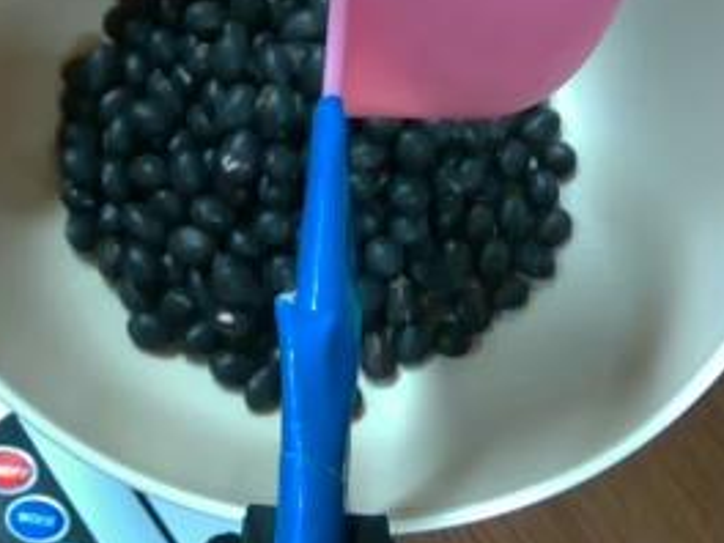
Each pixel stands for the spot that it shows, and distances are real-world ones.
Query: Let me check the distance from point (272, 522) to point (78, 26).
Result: 15.4 centimeters
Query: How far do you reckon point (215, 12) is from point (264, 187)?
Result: 4.4 centimeters
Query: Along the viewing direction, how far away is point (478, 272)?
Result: 20.7 centimeters
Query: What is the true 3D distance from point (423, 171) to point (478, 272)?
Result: 2.7 centimeters
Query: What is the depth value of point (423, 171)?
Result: 20.2 centimeters
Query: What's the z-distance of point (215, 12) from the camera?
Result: 20.2 centimeters
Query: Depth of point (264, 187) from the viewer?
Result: 19.3 centimeters
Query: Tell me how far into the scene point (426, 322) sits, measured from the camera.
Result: 20.3 centimeters
